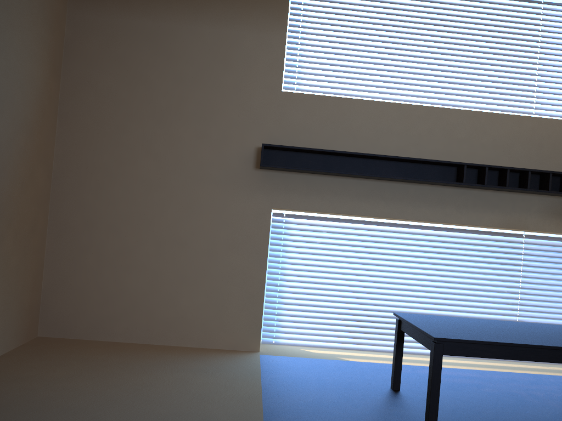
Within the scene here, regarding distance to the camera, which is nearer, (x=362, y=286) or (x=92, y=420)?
(x=92, y=420)

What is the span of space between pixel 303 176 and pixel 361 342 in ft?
6.12

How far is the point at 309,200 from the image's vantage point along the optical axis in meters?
4.73

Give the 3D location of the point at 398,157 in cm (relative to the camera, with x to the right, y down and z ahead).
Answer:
(111, -62, 457)

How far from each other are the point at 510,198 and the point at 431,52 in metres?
1.75

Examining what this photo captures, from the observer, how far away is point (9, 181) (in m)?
3.80

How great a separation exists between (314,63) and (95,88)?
2203mm

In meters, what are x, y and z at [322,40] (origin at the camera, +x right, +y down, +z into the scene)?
(0.43, -1.92, 5.10)

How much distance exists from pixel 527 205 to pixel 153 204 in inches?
145

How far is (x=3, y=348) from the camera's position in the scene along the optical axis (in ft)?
12.9

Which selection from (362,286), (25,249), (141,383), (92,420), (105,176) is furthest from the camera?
(362,286)

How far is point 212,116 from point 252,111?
1.29 ft

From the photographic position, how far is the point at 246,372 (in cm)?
400

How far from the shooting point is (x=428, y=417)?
3093mm

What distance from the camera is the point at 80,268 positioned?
4598 millimetres

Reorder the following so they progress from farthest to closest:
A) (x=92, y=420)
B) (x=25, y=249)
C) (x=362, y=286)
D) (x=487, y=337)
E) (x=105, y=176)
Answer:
(x=362, y=286), (x=105, y=176), (x=25, y=249), (x=487, y=337), (x=92, y=420)

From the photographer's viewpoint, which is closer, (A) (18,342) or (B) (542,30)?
(A) (18,342)

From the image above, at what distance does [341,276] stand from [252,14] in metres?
2.77

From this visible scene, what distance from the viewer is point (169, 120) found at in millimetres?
4654

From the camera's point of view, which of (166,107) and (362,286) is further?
(362,286)

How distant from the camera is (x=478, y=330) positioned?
11.3 feet

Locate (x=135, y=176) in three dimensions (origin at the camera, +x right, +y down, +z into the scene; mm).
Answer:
(-1387, -443, 4631)

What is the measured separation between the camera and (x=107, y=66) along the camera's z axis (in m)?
4.62
